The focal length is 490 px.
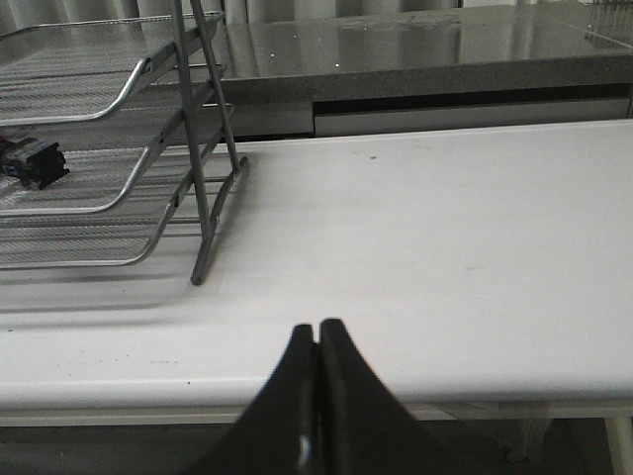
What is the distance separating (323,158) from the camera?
669mm

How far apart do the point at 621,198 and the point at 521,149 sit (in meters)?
0.153

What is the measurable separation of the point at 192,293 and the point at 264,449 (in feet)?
1.238

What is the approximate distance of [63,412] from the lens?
0.352 m

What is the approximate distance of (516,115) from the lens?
71.9cm

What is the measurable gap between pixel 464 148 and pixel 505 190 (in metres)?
0.126

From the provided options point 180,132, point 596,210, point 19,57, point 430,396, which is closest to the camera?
point 430,396

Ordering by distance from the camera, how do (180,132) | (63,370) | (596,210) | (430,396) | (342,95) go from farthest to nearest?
(342,95)
(596,210)
(180,132)
(63,370)
(430,396)

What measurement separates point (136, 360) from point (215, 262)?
5.05 inches

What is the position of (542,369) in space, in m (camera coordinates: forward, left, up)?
(0.330, -0.154, -0.096)

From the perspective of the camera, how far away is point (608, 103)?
0.703 m

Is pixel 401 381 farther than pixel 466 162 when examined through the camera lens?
No

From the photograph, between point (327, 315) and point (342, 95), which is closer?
point (327, 315)

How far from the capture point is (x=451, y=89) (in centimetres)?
69.2

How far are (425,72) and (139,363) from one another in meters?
0.532

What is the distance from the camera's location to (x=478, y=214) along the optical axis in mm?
512

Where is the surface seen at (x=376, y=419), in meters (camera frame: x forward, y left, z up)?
(0.073, -0.009, -0.029)

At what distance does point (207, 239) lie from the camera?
1.557 ft

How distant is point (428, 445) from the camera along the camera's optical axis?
65 millimetres

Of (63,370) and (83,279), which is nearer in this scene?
(63,370)

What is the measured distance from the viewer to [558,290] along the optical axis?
1.302ft

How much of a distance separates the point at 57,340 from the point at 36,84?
0.241 m

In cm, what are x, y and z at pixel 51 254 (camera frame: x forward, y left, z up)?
(47.7, 25.4, -2.8)
